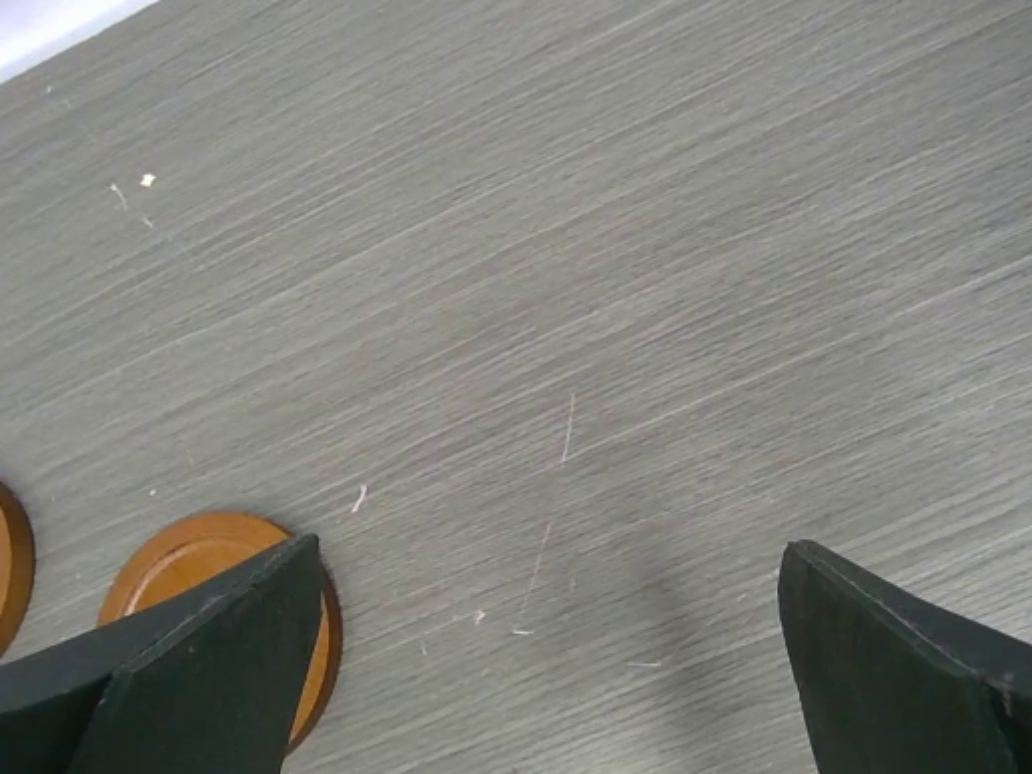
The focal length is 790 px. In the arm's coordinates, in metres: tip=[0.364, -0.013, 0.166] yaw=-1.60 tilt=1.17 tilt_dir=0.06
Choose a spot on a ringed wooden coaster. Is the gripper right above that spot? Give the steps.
Ringed wooden coaster: at (201, 544)
Going straight down, the gripper lands at: (644, 621)
Offset right in the image: about -0.182 m
Offset up in the image: about 0.035 m
Image right, in the arm's axes = (cos(yaw), sin(yaw)) = (cos(-1.60), sin(-1.60)) = (-0.029, -1.000)
Image up, in the arm's axes = (-sin(yaw), cos(yaw)) = (1.000, -0.029)
Move = offset right * image right + offset up * image up = -0.182 * (-0.029, -1.000) + 0.035 * (1.000, -0.029) = (0.040, 0.181) m
Goal = tip + move = (0.364, -0.013) + (0.040, 0.181) = (0.404, 0.168) m
Length of the move = sqrt(0.040^2 + 0.181^2) = 0.185 m
Lined up (within 0.02 m)? 0.185 >= 0.02, so no
